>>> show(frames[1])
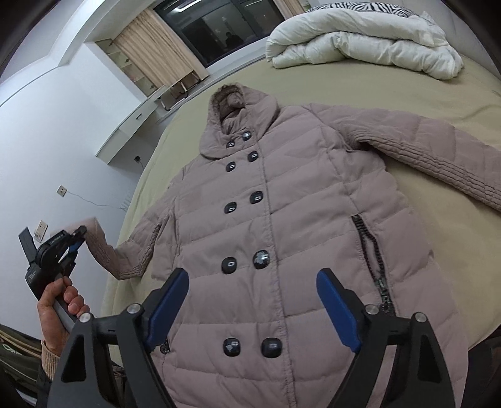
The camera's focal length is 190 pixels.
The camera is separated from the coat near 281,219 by 26.1 cm.
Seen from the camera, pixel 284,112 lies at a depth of 40.1 cm.
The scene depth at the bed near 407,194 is 19.1 cm.
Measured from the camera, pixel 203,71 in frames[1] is 247.4 cm away.
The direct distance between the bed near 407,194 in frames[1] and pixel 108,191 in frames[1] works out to 252.5 cm.
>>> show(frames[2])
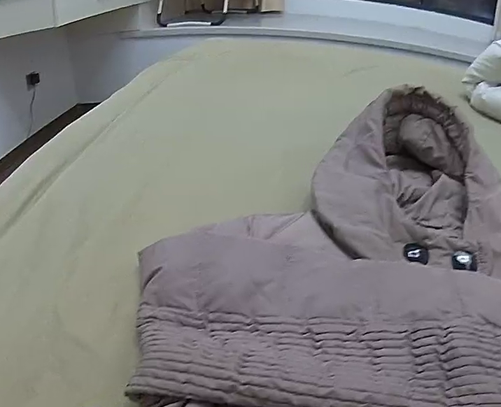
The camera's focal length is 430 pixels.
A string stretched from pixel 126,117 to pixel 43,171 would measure 24.4 cm.
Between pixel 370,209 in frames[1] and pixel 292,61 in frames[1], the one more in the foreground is pixel 370,209 in frames[1].
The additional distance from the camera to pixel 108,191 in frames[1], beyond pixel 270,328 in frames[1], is 163.8 cm.
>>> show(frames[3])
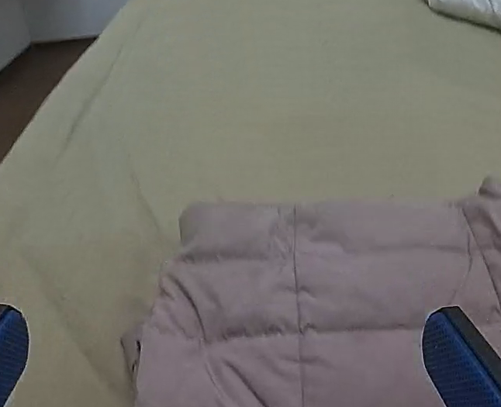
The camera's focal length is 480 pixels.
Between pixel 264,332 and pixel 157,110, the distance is 41.9 cm.
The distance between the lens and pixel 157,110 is 63.7 cm.
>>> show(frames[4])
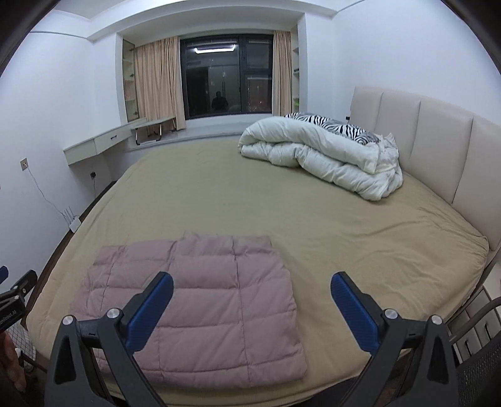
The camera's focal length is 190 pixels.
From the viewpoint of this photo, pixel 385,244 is 50.2 cm away.
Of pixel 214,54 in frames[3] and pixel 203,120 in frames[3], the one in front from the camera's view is pixel 203,120 in frames[3].
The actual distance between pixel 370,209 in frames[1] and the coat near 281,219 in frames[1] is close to 11.9 cm.
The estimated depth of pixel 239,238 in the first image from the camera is 28.0 cm.
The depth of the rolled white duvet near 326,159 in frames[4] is 85.1 cm.
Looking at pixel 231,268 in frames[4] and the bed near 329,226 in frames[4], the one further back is the bed near 329,226 in frames[4].
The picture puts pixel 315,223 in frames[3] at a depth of 39.1 cm.
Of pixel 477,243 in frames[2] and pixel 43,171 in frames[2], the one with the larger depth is pixel 43,171 in frames[2].
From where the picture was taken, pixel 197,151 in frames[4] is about 144.7 cm away.
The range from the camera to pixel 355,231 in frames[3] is 38.2 cm.
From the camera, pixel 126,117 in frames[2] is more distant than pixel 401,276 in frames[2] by 48.8 cm.
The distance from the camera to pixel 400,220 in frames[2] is 39.4 cm.
